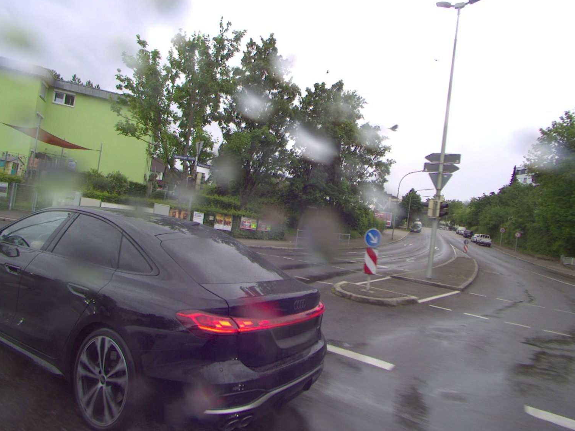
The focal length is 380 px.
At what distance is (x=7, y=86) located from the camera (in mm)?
31932

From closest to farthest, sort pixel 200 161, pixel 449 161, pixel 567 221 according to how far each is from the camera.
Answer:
pixel 449 161 < pixel 200 161 < pixel 567 221

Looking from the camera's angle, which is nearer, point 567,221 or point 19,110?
point 19,110

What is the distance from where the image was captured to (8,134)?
105ft

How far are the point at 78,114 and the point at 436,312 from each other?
37985mm

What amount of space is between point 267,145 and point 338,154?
11358 millimetres

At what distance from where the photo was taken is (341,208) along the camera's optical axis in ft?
128

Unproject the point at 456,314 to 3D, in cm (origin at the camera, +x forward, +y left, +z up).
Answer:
(864, -390, -220)

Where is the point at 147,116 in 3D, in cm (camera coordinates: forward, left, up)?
(2223, 828, 561)

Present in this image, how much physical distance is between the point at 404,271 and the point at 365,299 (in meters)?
8.78

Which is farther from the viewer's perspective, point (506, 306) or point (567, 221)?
point (567, 221)

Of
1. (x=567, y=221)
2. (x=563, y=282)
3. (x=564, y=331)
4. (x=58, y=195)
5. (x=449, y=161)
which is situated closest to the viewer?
(x=564, y=331)

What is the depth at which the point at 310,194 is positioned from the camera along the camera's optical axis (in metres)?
31.8

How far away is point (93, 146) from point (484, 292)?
35923 millimetres

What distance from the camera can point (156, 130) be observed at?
22.7 meters

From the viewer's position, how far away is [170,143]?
20813mm

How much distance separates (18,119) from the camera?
32.2m

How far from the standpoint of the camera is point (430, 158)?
562 inches

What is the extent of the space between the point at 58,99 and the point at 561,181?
50140mm

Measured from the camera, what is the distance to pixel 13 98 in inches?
1263

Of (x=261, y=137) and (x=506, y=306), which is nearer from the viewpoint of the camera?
(x=506, y=306)

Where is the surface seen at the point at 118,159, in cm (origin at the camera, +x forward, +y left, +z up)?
(3726, 1680, 536)

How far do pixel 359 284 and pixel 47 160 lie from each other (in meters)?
27.9
